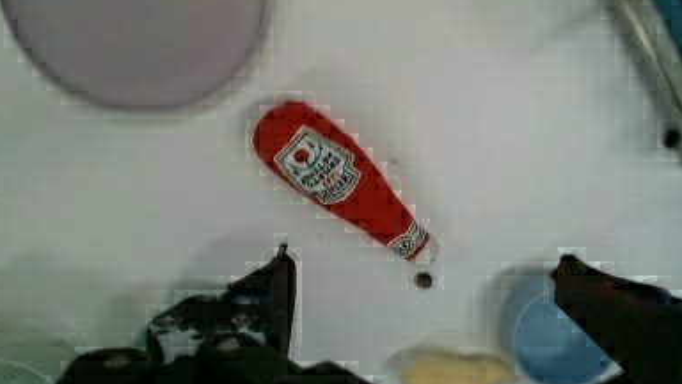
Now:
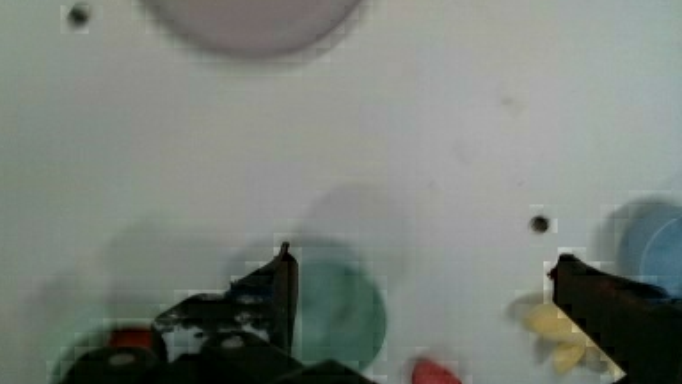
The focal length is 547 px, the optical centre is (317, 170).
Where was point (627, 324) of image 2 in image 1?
on the gripper
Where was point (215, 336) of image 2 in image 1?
on the gripper
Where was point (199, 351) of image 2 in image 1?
on the gripper
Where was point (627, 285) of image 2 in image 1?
on the gripper
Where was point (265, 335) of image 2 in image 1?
on the gripper
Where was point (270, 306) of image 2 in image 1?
on the gripper
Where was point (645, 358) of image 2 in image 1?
on the gripper
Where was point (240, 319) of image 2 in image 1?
on the gripper
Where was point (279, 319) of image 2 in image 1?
on the gripper
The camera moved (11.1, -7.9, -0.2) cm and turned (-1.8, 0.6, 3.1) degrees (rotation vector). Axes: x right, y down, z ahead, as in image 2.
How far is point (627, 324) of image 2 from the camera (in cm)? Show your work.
In image 1: it moves with the camera, so can't triangulate
Depth ≈ 13.4 cm
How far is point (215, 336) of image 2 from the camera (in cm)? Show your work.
In image 1: it moves with the camera, so can't triangulate
Depth ≈ 10.6 cm
